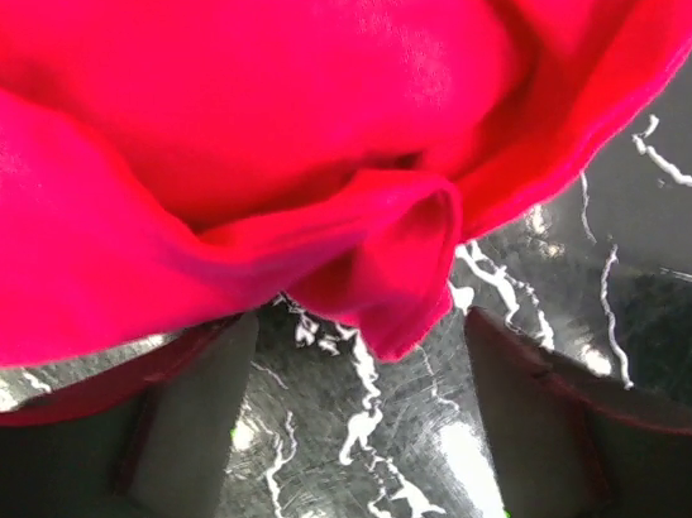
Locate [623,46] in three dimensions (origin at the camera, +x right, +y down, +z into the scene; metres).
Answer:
(0.066, -0.051, 0.114)

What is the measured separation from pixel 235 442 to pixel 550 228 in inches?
5.00

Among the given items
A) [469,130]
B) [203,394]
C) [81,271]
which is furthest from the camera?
[469,130]

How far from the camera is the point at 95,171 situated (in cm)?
10.7

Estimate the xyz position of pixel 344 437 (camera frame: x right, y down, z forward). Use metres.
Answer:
(0.000, 0.062, 0.170)

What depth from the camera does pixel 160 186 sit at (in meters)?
0.122

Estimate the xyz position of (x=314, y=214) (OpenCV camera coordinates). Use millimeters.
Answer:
(-7, -11, 117)

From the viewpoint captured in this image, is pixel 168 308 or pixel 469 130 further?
pixel 469 130

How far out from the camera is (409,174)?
12.5 centimetres

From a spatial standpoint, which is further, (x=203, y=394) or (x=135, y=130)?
(x=135, y=130)

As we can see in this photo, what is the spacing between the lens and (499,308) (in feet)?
0.553

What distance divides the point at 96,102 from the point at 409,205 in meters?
0.078

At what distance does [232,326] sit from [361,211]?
0.041 metres

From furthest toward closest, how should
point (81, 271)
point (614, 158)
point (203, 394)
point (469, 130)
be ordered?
1. point (614, 158)
2. point (469, 130)
3. point (81, 271)
4. point (203, 394)

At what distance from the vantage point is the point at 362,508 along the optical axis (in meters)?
0.179

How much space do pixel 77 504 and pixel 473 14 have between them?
0.419 ft

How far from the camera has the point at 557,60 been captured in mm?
123

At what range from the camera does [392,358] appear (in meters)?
0.155

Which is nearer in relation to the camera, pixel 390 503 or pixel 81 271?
pixel 81 271

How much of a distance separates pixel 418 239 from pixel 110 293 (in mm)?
75

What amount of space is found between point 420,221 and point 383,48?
44 mm

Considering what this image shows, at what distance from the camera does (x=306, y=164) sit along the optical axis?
0.126 meters

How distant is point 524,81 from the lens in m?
0.132
